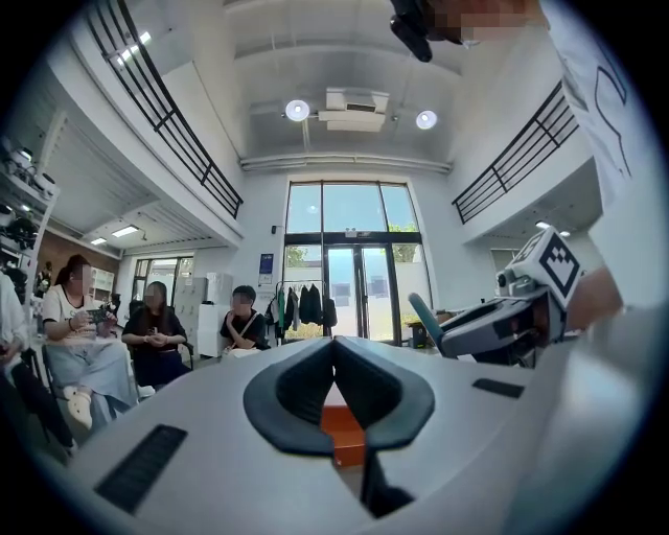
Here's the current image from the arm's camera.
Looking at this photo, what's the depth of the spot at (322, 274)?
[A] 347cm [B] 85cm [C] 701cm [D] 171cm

[A]

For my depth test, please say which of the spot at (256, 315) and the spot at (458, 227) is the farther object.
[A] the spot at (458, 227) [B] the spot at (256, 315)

[A]

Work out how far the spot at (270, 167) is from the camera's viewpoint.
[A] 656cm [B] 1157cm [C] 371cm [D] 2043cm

[C]

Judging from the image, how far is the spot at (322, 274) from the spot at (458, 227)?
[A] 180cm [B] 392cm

[B]

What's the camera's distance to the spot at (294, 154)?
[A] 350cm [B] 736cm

[A]

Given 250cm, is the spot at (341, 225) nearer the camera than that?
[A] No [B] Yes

[A]

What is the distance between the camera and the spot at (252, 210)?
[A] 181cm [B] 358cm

[B]

